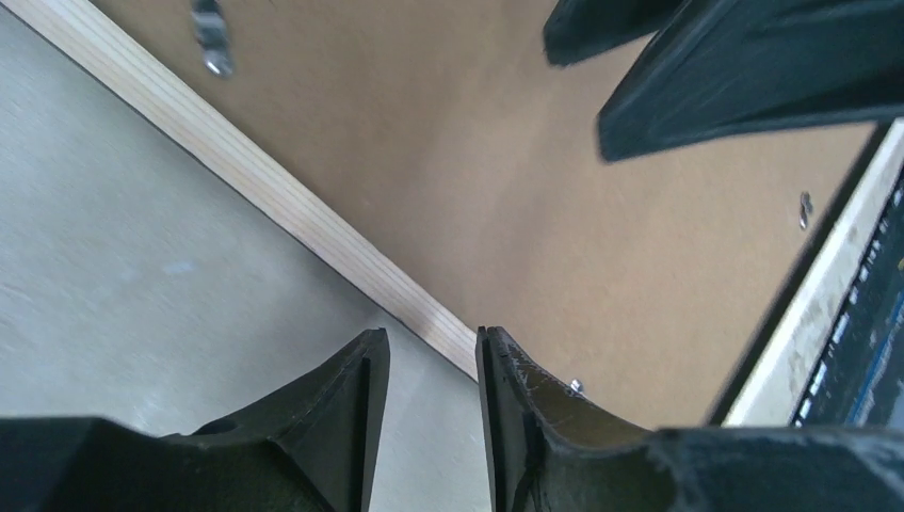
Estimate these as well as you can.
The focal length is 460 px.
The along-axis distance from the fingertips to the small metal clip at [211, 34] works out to 62 millimeters.
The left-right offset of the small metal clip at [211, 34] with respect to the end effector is 67 millimeters to the left.
